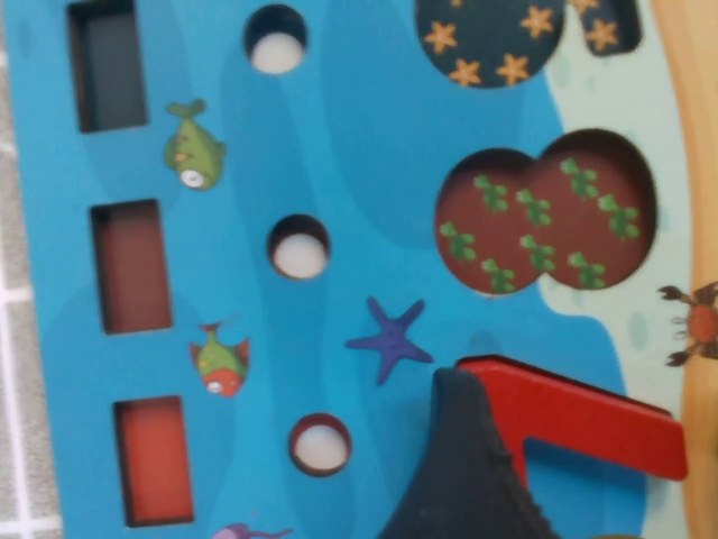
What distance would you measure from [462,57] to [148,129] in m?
0.059

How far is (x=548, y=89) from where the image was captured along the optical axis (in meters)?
0.120

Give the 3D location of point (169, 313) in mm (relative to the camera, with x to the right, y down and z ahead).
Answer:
(-36, 7, 130)

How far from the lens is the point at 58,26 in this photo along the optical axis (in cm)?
12.8

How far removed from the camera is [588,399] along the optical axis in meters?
0.116

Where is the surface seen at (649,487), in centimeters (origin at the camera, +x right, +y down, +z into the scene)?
(5.1, 3.8, 12.3)

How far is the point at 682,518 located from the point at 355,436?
0.060 meters

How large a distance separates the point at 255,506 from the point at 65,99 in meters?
0.084

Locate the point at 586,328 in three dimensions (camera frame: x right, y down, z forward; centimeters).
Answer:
(4.0, 0.9, 12.2)

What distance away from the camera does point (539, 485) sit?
0.124m

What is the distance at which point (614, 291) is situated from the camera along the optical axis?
0.122 metres

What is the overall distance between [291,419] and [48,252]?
5.5cm

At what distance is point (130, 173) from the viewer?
12.7 centimetres

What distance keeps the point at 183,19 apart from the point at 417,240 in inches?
2.31

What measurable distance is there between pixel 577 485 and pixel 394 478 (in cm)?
3.3

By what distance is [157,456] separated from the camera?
5.17 inches

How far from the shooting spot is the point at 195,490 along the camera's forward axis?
12.9 cm

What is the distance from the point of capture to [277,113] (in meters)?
0.124
